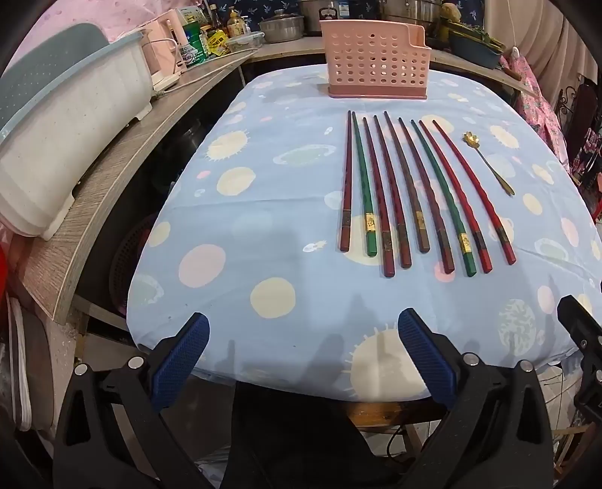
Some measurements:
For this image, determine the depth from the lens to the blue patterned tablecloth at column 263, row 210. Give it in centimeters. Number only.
22.2

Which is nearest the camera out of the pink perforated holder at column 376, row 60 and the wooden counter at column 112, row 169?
wooden counter

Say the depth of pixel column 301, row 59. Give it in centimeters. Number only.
54.4

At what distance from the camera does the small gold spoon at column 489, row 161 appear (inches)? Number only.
8.6

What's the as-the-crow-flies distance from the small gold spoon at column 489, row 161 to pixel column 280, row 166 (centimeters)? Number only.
27.9

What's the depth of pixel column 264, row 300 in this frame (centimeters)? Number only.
17.2

